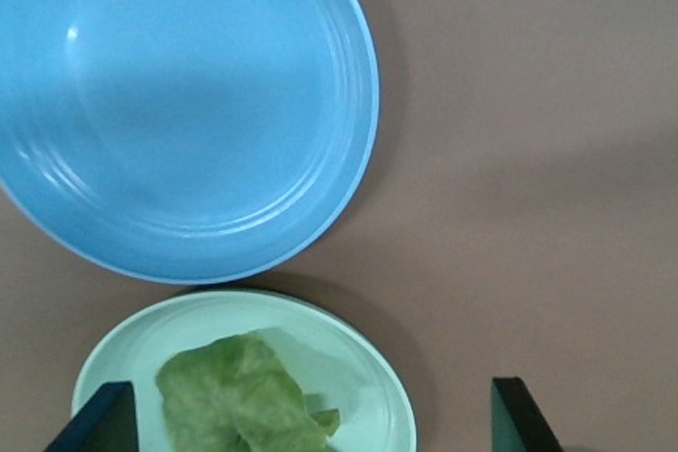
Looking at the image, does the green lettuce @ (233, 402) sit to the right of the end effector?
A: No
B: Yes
A: No
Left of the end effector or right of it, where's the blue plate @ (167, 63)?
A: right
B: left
B: left
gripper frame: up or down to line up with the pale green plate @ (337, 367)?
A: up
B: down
B: down
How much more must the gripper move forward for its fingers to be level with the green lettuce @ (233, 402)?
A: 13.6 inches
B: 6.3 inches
B: 6.3 inches
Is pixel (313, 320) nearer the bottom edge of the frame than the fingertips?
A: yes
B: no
B: no
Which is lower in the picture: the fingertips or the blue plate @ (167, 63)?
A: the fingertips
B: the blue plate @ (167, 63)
A: the fingertips
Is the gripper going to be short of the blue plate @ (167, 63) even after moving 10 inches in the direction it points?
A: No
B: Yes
A: No
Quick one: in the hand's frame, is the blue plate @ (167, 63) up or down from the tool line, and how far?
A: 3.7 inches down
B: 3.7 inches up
B: 3.7 inches up
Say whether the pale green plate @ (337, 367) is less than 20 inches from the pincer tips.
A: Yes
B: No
A: Yes
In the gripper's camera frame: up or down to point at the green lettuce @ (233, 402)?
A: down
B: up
A: down
